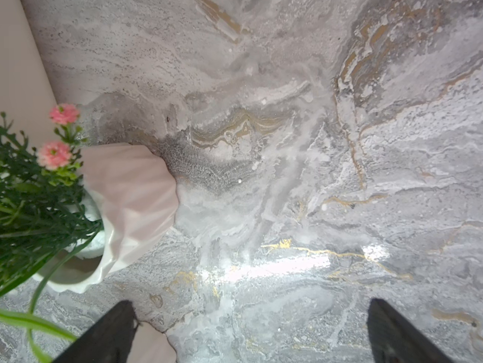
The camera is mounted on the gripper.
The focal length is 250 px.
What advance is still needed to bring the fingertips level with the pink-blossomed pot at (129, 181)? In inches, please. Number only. 3.4
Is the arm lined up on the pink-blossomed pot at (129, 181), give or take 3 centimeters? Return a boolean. false
